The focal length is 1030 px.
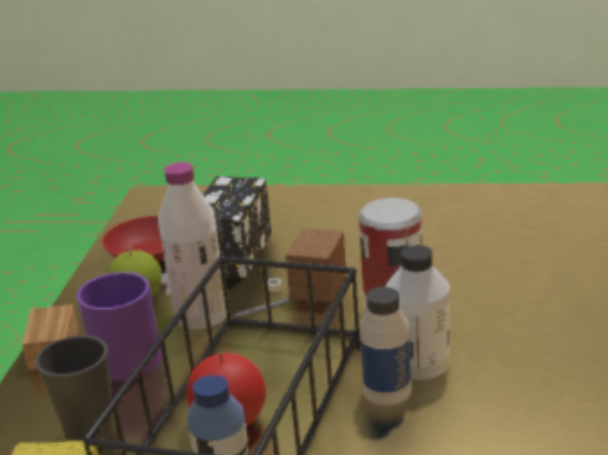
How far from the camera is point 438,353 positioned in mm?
1001

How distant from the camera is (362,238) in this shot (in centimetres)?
107.4

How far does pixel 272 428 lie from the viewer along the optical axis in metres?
0.82

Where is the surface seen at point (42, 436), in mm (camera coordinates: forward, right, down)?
(976, -252, 200)

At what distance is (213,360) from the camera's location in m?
0.95

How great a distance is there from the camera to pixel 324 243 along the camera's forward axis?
45.56 inches

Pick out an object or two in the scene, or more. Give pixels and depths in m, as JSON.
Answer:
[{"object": "mug", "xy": [121, 322], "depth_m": 1.018}, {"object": "bottle", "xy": [189, 245], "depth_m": 1.079}, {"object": "cup", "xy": [78, 389], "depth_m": 0.913}]

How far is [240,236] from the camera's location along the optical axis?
119.3cm

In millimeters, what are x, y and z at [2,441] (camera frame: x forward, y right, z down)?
(973, -289, 205)

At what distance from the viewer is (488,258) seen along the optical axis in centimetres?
121.5

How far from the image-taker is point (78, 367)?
970 mm
